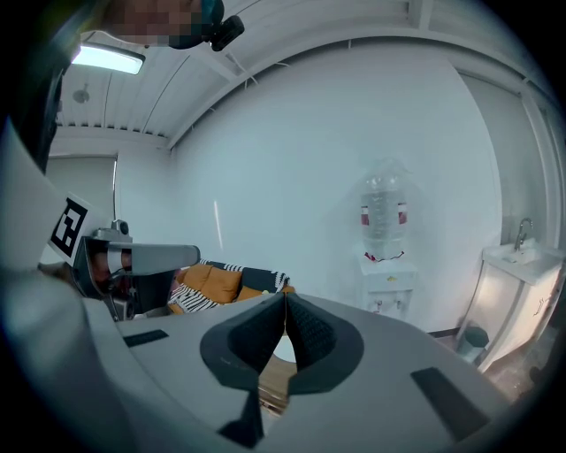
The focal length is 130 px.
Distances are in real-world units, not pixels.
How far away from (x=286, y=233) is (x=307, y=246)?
20.6 centimetres

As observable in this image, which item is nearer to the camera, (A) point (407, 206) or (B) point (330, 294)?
(A) point (407, 206)

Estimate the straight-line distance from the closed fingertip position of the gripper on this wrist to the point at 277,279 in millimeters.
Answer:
1085

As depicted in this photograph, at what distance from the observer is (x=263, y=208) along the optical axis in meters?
1.159

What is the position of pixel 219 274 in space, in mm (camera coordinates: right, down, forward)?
(-731, 522, 1357)

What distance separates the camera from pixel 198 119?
1568mm

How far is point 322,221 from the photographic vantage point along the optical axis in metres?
0.938

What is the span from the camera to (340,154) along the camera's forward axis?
2.664 feet

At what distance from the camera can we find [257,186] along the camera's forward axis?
1.164 metres

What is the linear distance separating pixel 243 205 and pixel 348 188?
943 millimetres

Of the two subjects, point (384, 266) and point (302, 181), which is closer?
point (384, 266)

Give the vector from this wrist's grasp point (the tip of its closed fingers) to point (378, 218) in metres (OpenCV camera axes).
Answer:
(0.458, -0.102, 0.463)

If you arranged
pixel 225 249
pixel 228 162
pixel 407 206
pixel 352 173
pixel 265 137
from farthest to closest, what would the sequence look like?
pixel 225 249 > pixel 228 162 > pixel 265 137 > pixel 352 173 > pixel 407 206

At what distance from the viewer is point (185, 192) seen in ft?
6.003

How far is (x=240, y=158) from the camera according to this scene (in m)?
1.219

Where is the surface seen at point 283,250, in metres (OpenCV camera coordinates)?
(-0.015, 0.195, 1.126)

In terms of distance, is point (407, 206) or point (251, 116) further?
point (251, 116)

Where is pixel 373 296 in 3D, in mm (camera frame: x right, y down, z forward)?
(456, 355, 568)

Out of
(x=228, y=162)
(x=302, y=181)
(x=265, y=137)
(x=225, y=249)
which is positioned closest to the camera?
(x=302, y=181)

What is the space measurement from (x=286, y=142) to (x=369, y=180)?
0.734 m

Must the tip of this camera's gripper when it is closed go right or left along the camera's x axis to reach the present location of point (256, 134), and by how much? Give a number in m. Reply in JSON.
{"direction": "left", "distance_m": 0.272}

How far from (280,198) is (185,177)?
184.0 centimetres

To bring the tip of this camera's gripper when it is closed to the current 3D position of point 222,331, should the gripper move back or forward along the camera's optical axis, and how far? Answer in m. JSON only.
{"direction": "back", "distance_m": 0.054}

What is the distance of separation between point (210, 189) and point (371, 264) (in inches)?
70.18

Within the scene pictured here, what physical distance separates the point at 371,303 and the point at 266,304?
76.8 centimetres

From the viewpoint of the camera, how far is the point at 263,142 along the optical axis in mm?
1081

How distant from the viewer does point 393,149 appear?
25.35 inches
